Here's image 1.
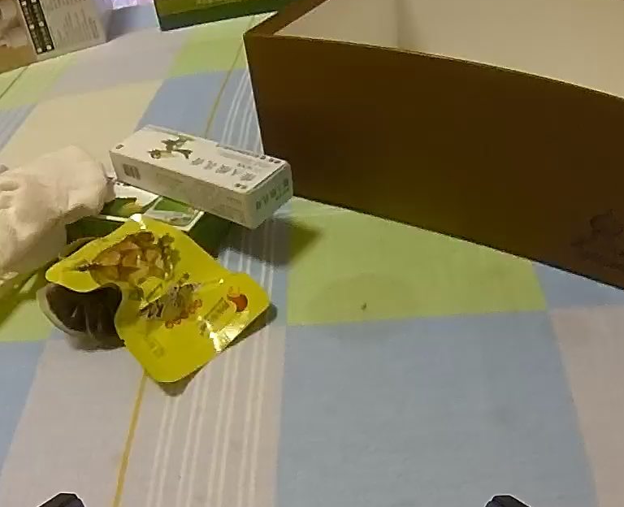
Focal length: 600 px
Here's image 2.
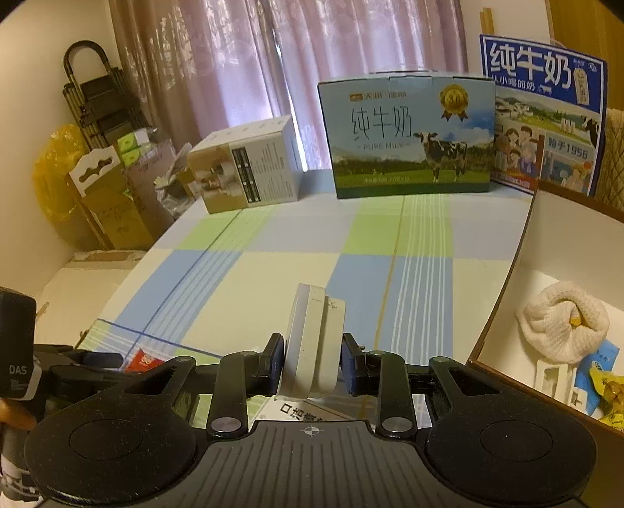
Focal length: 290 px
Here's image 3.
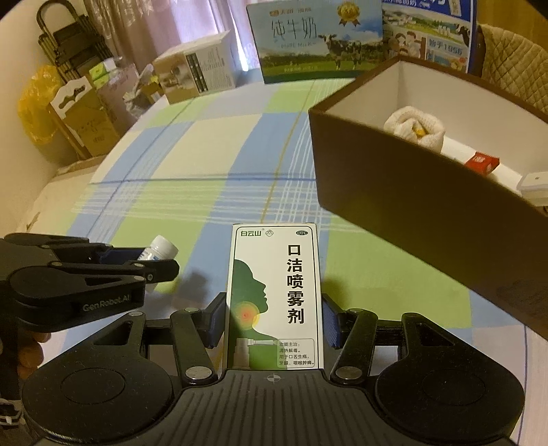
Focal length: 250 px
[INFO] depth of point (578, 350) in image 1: 30 cm.
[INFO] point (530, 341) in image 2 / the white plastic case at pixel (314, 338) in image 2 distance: 20 cm.
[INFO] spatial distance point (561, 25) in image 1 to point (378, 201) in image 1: 26 cm.
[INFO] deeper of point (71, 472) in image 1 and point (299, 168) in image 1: Point (299, 168) in image 1.
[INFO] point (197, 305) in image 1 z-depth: 33 cm.
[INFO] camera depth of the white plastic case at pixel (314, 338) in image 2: 12 cm.
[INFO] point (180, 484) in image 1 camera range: 26 cm.
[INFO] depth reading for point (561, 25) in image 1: 48 cm.
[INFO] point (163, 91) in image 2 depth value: 134 cm.
